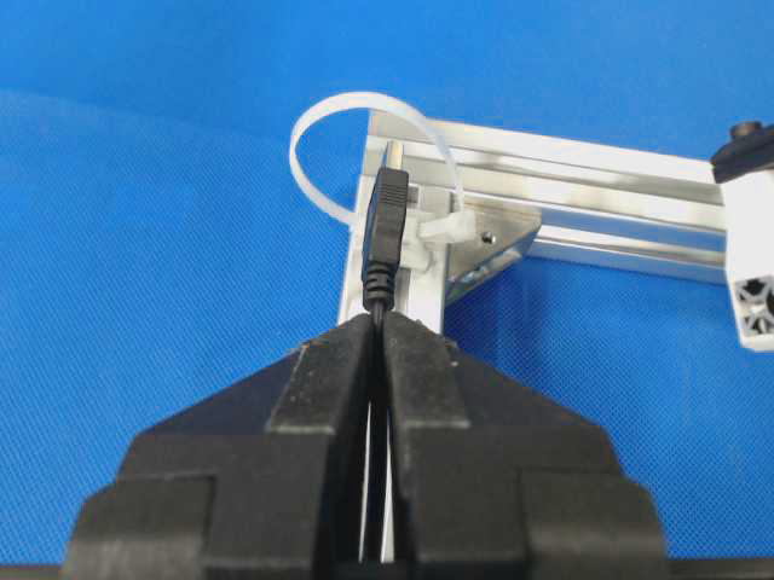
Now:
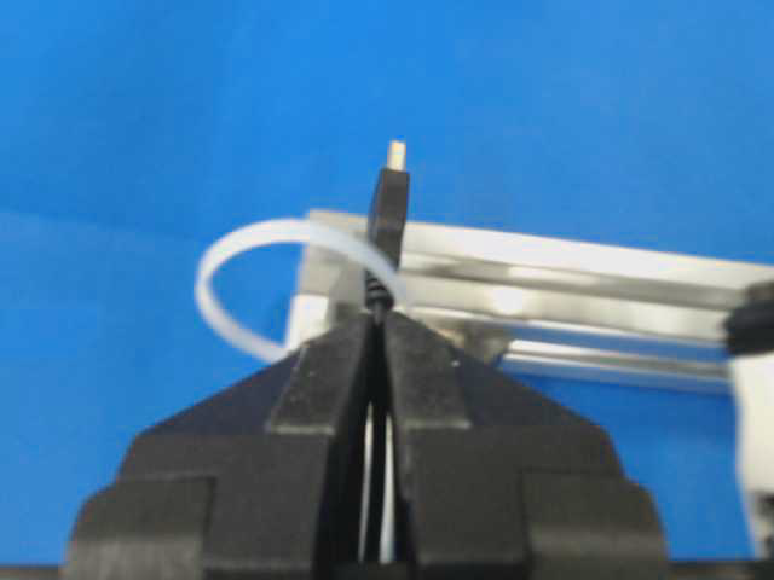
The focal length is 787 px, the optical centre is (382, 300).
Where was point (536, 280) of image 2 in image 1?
[564, 175]
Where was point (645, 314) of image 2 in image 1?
[658, 205]
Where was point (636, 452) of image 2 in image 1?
[648, 330]
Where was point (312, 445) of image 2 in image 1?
on the gripper
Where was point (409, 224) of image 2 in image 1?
[455, 126]
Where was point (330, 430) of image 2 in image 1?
on the gripper
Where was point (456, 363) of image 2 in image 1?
on the gripper
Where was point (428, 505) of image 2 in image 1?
on the gripper
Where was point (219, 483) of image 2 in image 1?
on the gripper
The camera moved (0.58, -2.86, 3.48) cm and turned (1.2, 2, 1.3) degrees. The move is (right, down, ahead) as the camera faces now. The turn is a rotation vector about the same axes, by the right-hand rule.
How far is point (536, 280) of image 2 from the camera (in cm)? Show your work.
In image 1: (564, 175)
Lens distortion: small
Corrected for the turn = (564, 175) rotated by (-1.2, -2, -1.3) degrees = (532, 189)
Disparity in y = 189 - 280 = -91 px
Pixels from centre = 189 - 300 = -111 px
Depth = (focal length * move down - pixels from centre * move ahead) / disparity = (787 * (-2.86) - (-111) * 3.48) / (-91) = (-2250.82 - (-386.28)) / (-91) = -1864.54 / (-91) = 20.5 cm
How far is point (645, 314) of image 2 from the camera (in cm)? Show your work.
In image 1: (658, 205)
Lens distortion: small
Corrected for the turn = (658, 205) rotated by (-1.2, -2, -1.3) degrees = (625, 217)
Disparity in y = 217 - 314 = -97 px
Pixels from centre = 217 - 300 = -83 px
Depth = (focal length * move down - pixels from centre * move ahead) / disparity = (787 * (-2.86) - (-83) * 3.48) / (-97) = (-2250.82 - (-288.84)) / (-97) = -1961.98 / (-97) = 20.2 cm
